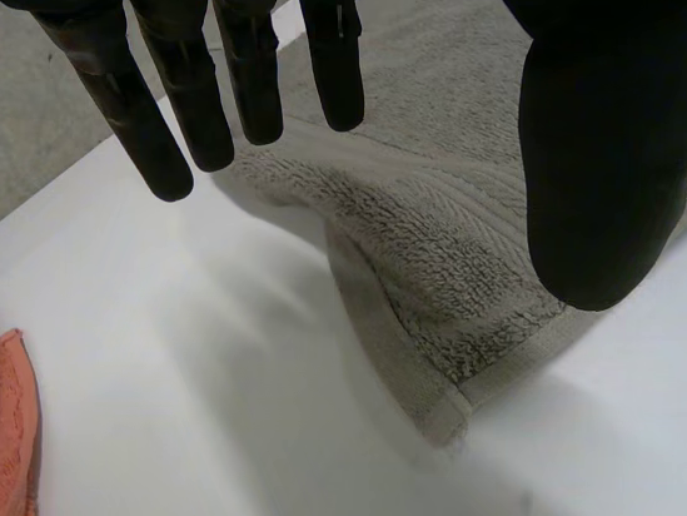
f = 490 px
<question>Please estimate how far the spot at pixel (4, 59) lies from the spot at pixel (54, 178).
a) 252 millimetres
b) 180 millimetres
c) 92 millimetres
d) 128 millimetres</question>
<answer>d)</answer>
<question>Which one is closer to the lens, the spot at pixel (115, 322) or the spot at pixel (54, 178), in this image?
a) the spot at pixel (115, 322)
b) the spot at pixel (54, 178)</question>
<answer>a)</answer>
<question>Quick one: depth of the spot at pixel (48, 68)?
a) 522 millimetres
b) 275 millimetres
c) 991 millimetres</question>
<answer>a)</answer>
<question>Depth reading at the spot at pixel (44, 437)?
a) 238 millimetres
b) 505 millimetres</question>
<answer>a)</answer>
